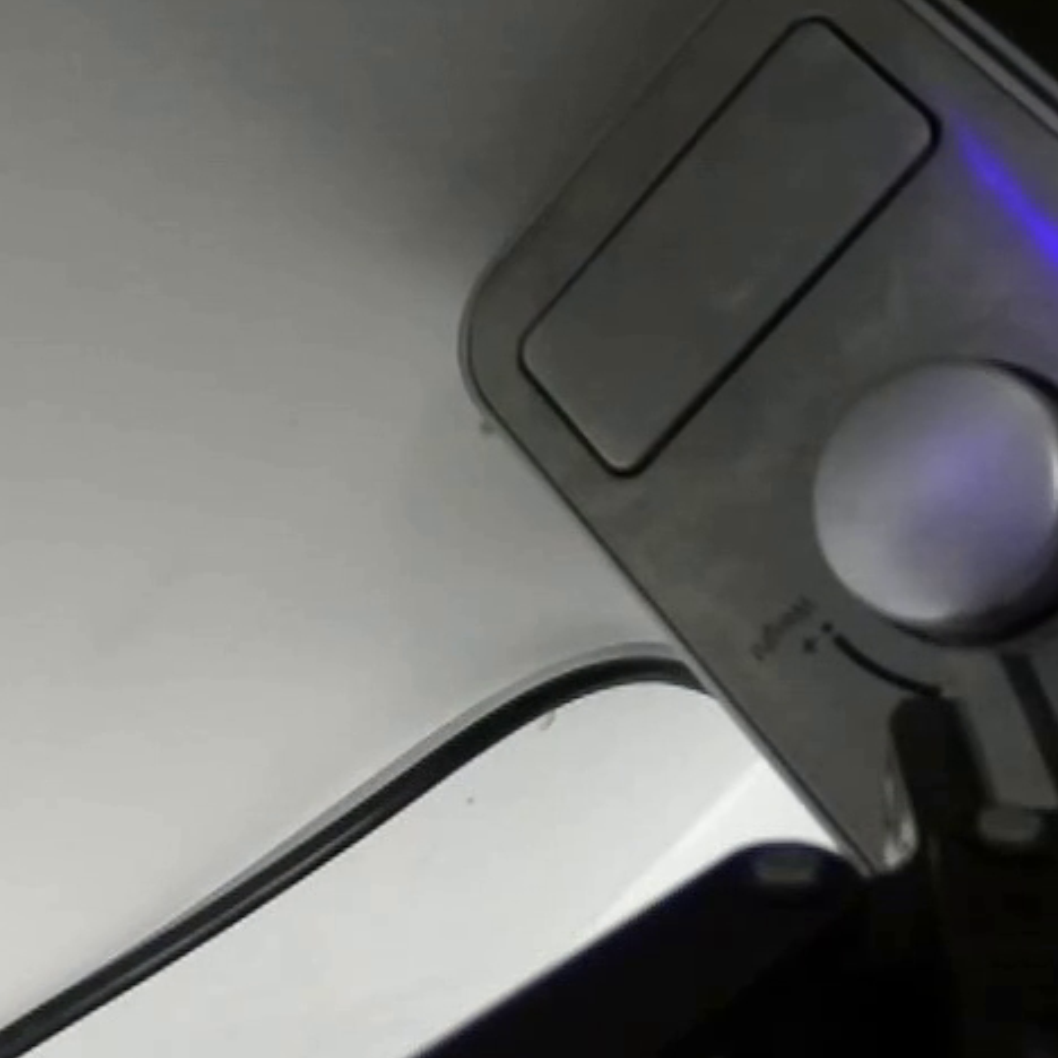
[request] What's the z-distance of the control panel from the camera (cm)?
[reply] I'd say 18.6 cm.
[request] In the real world, how long is the large rectangular button (cm)?
[reply] I'd put the large rectangular button at 5.9 cm.
[request] which one is more distant the knob or the large rectangular button
[reply] The large rectangular button is the farther one.
